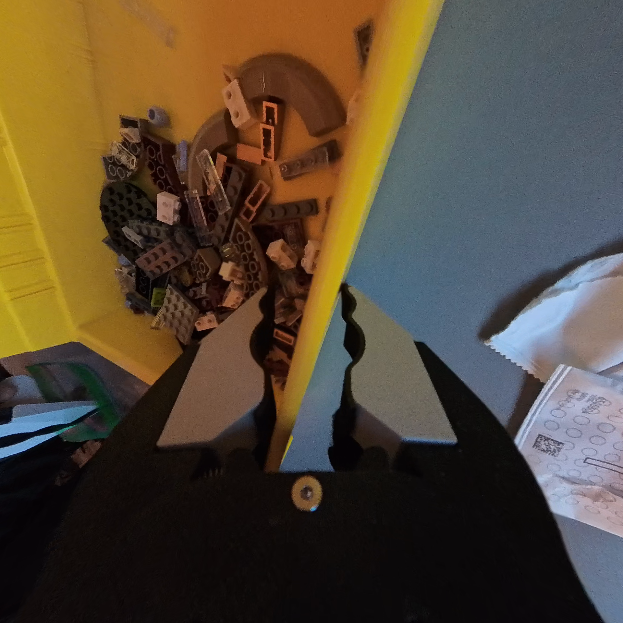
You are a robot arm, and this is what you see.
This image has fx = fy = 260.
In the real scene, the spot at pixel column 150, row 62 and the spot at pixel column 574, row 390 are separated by 27.3 centimetres, point to point.
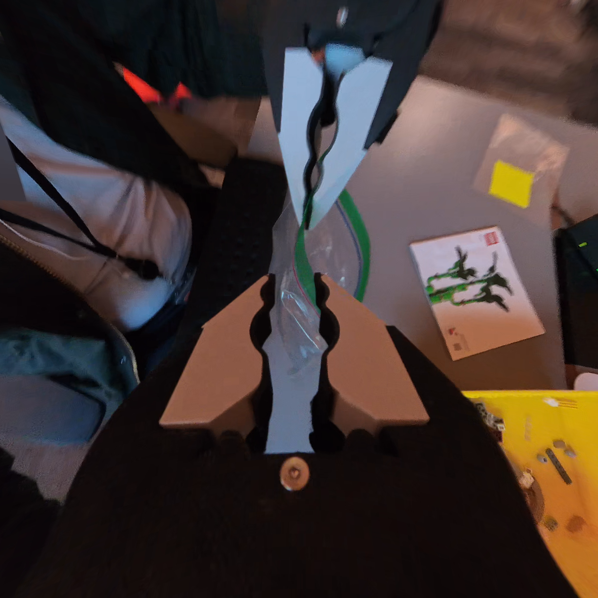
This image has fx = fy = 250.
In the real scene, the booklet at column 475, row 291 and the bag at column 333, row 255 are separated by 24.7 centimetres, point to point.
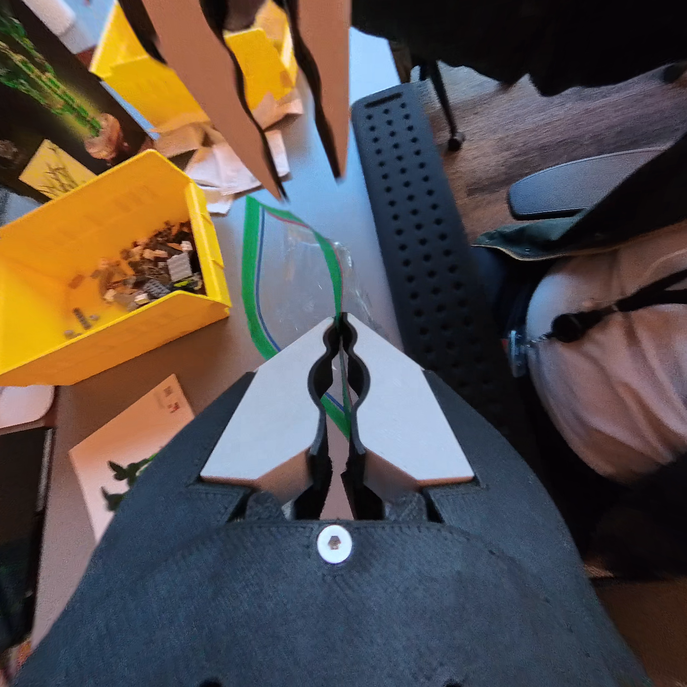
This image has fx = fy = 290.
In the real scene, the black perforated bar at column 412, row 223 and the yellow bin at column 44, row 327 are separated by 53.6 centimetres, point to point.
